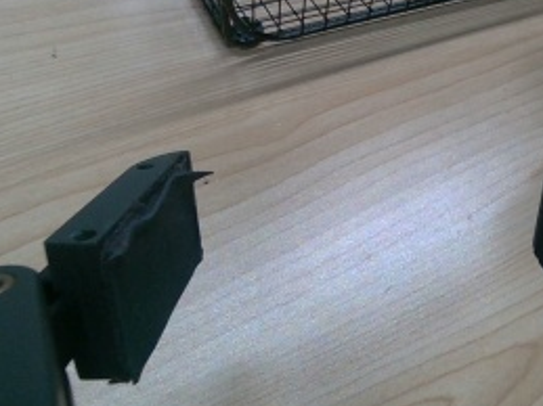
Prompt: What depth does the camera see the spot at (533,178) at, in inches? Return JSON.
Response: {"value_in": 7.5}

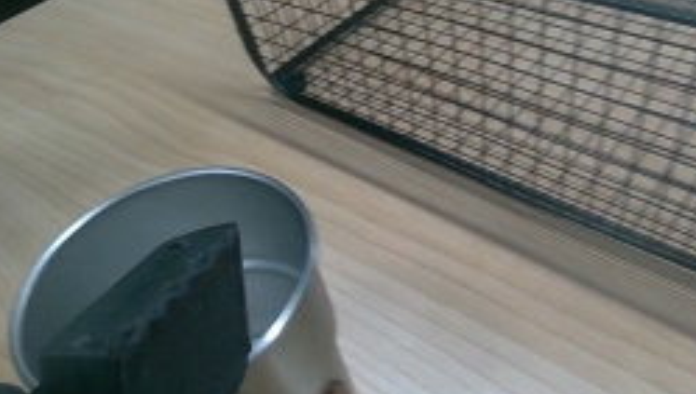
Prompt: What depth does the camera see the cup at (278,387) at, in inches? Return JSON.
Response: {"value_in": 6.1}

